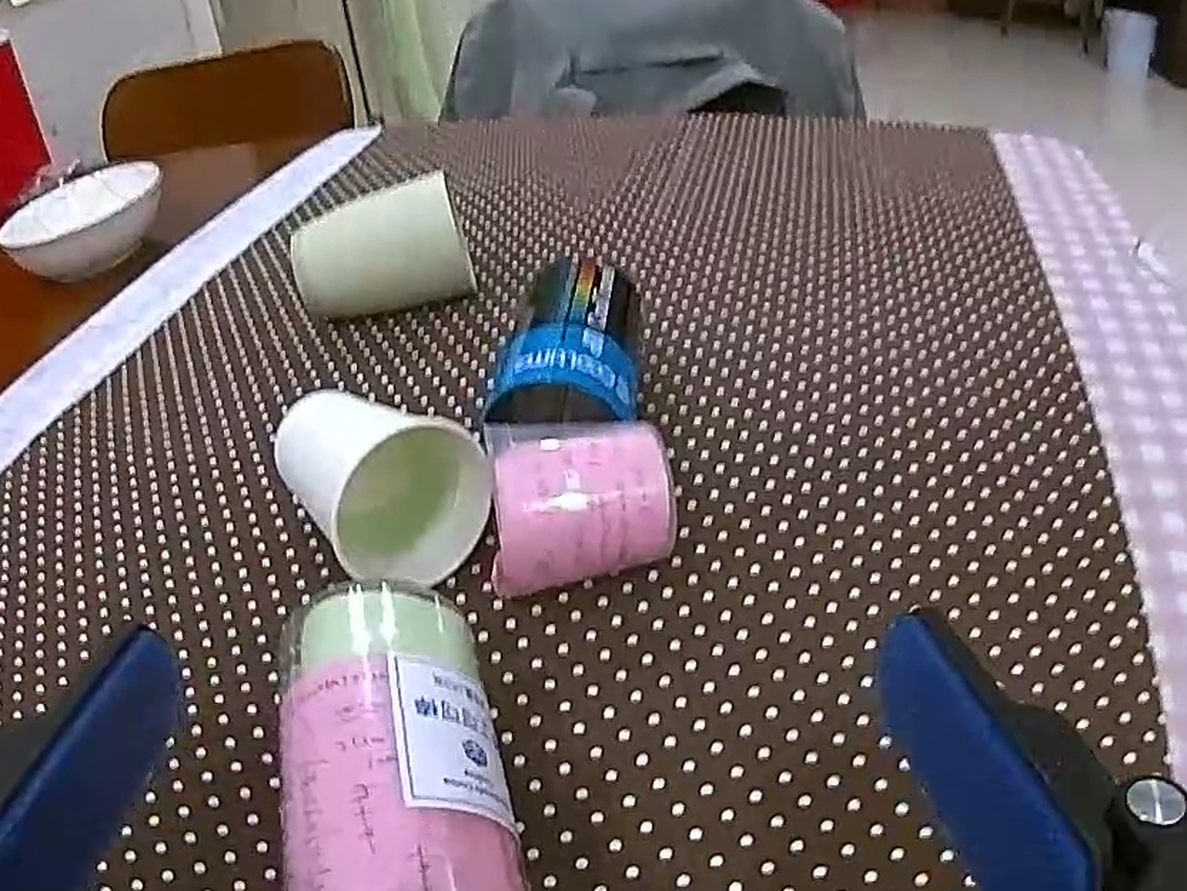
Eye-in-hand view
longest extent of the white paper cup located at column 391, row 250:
10.5 centimetres.
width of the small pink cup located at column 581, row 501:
6.7 centimetres.
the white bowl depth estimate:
67.6 centimetres.
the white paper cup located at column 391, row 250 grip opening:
7.1 centimetres.
